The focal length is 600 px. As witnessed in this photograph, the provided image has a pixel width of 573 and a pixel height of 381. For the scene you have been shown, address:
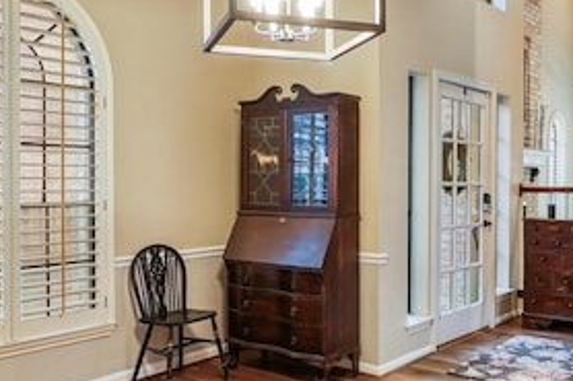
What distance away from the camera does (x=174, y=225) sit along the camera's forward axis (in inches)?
173

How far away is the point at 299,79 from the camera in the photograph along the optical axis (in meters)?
4.53

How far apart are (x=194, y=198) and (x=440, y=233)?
1.94 meters

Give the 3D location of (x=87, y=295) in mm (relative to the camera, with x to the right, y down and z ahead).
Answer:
(-1259, 679, 3950)

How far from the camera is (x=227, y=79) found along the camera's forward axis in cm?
471

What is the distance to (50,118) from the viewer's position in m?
3.75

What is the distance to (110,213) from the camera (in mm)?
4005

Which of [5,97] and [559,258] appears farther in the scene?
[559,258]

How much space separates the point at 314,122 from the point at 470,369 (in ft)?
6.84

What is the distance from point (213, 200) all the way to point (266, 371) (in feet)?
4.38

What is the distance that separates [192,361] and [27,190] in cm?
175

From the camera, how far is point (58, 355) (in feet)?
12.5

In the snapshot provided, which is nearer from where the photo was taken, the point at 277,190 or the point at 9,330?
the point at 9,330

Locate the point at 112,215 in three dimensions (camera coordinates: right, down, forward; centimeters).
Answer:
(-112, 17, 402)

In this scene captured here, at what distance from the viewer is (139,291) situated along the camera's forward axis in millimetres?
4120

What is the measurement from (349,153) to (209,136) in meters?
1.13

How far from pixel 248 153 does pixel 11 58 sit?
1664 millimetres

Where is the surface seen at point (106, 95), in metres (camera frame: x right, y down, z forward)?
(-1.14, -0.61, 3.97)

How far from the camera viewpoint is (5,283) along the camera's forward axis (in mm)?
3564

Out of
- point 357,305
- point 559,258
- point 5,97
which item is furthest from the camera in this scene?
point 559,258

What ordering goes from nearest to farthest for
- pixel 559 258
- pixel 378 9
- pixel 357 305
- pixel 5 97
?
pixel 378 9
pixel 5 97
pixel 357 305
pixel 559 258

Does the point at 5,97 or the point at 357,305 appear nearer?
the point at 5,97

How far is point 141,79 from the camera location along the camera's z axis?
165 inches
